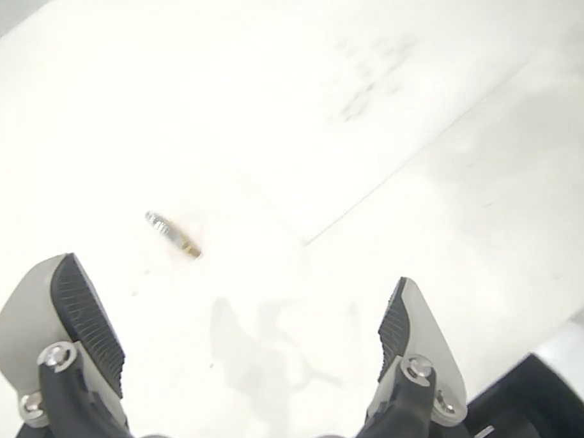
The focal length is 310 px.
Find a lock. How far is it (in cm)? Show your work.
Location: (172, 235)
Endpoints: (147, 212), (200, 255)
Span in pixels = sqrt((200 - 147)^2 + (255 - 212)^2) = 68 px
Physical span ≈ 5.8 cm
Depth = focal length * physical span / span in pixels = 310 * 5.8 / 68 = 26.4 cm
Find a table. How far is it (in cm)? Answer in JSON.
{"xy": [299, 24], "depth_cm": 29.6}
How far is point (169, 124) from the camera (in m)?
0.297
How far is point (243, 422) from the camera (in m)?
0.267
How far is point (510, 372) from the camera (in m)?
0.256
